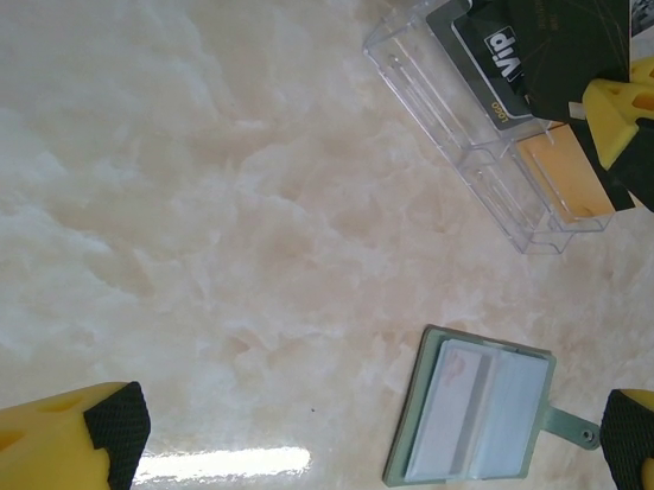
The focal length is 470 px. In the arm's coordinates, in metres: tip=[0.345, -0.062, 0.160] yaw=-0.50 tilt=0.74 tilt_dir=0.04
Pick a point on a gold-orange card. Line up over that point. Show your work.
Gold-orange card: at (563, 176)
Going straight down, the gripper lands at: (171, 288)
Gap right in the picture ≈ 0.231 m
Gap up in the picture ≈ 0.055 m
Picture right, in the arm's axes = (cos(yaw), sin(yaw)) = (cos(-0.50), sin(-0.50)) = (0.878, -0.479)
Picture up, in the arm's axes = (-sin(yaw), cos(yaw)) = (0.479, 0.878)
Move = gap right × picture right + gap up × picture up = 0.231 × (0.878, -0.479) + 0.055 × (0.479, 0.878) = (0.229, -0.062) m
Target = tip + move = (0.345, -0.062) + (0.229, -0.062) = (0.574, -0.124) m
Length of the move = √(0.229² + (-0.062)²) = 0.237 m
Lined up before the move (within 0.02 m)? 0.237 ≥ 0.02, so no
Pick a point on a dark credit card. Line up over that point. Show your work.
Dark credit card: at (569, 33)
Going straight down, the gripper lands at: (171, 288)
Gap right in the picture ≈ 0.153 m
Gap up in the picture ≈ 0.118 m
Picture right, in the arm's axes = (cos(yaw), sin(yaw)) = (cos(-0.50), sin(-0.50)) = (0.878, -0.479)
Picture up, in the arm's axes = (-sin(yaw), cos(yaw)) = (0.479, 0.878)
Move = gap right × picture right + gap up × picture up = 0.153 × (0.878, -0.479) + 0.118 × (0.479, 0.878) = (0.191, 0.030) m
Target = tip + move = (0.345, -0.062) + (0.191, 0.030) = (0.536, -0.032) m
Length of the move = √(0.191² + 0.030²) = 0.193 m
Lined up before the move (within 0.02 m)? 0.193 ≥ 0.02, so no
